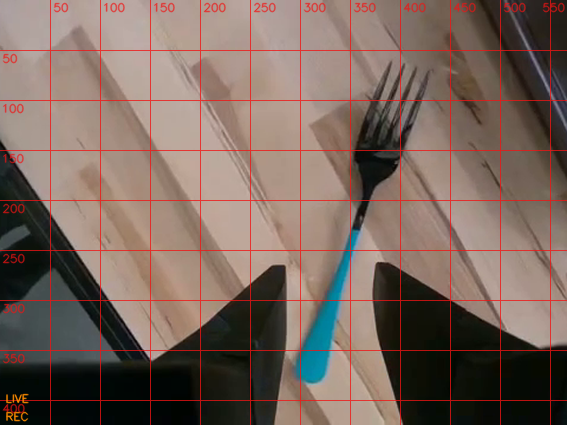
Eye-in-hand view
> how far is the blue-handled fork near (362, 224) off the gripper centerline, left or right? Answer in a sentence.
The off-center distance of the blue-handled fork near (362, 224) from the gripper centerline is 32 mm right.
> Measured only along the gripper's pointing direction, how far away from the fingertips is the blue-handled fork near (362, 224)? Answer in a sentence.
In the pointing direction, the distance still to close between the jaws and the blue-handled fork near (362, 224) is 122 mm.
